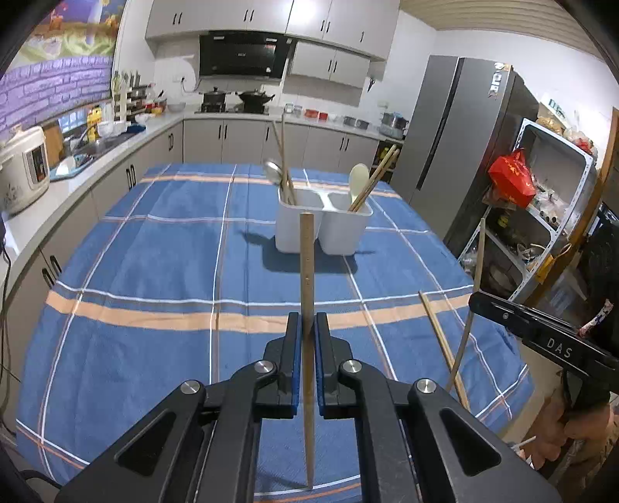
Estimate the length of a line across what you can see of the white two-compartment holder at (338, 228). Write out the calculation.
Actual size ≈ 10.7 cm
Opposite edges: (322, 250), (325, 190)
Size in the image = √((325 − 322)² + (250 − 190)²) = 60 px
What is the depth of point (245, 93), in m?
1.847
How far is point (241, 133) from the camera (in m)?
1.935
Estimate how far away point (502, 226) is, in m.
1.326
